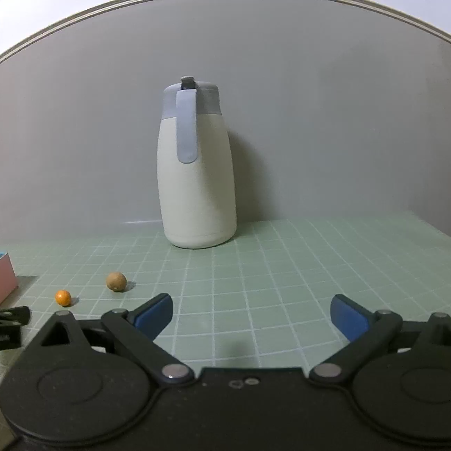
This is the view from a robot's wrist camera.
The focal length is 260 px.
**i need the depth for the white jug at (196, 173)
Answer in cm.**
Around 37.4 cm

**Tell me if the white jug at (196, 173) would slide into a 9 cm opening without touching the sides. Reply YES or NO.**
NO

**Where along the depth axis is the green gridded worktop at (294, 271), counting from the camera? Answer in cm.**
Around 34.3 cm

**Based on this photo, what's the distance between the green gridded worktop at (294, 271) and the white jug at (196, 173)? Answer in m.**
Around 0.200 m

